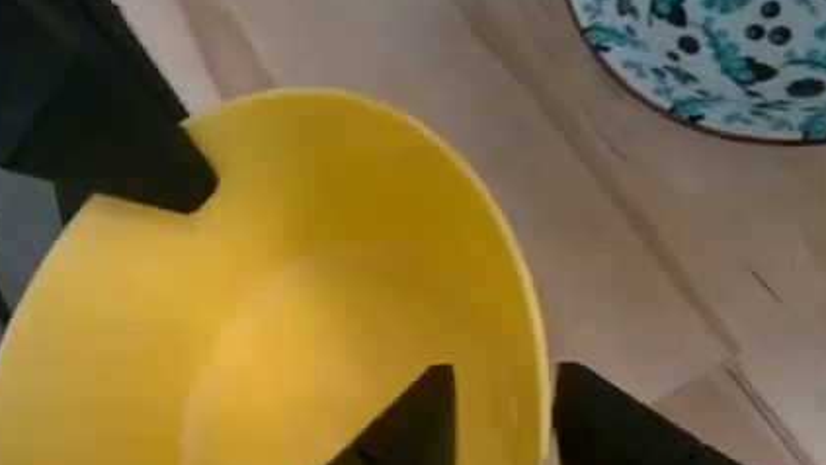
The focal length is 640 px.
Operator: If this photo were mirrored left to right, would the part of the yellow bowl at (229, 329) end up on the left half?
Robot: no
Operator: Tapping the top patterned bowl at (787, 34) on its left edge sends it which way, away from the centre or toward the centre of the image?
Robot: away from the centre
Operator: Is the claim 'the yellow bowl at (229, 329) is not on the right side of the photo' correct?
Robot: yes
